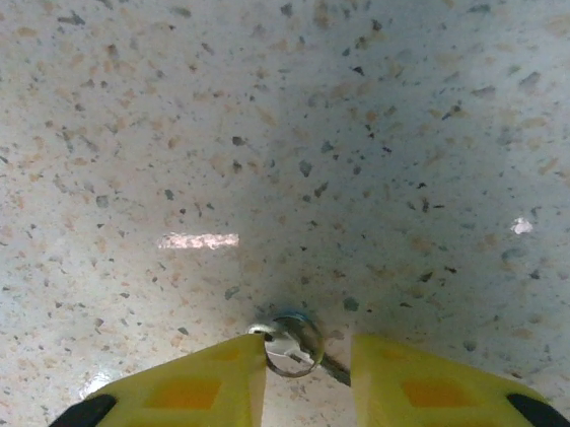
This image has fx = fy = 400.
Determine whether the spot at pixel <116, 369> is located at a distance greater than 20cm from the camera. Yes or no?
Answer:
no
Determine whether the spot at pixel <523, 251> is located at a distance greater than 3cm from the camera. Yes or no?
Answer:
yes
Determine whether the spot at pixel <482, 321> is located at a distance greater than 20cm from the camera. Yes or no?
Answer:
no
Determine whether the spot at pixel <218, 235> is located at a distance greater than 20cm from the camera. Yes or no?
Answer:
no
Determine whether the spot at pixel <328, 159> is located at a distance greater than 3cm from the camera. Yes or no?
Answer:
yes
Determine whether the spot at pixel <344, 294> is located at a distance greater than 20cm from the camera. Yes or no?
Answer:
no
